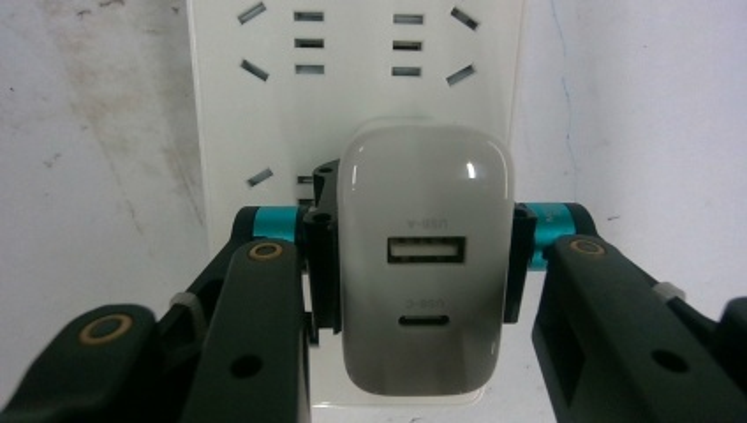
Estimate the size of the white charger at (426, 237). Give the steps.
Real size: about 5.9 cm
Opposite edges: (426, 122), (426, 395)
Apparent size = 395 - 122 = 273 px
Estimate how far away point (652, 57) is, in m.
0.127
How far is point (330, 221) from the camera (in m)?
0.083
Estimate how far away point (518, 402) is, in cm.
16.3
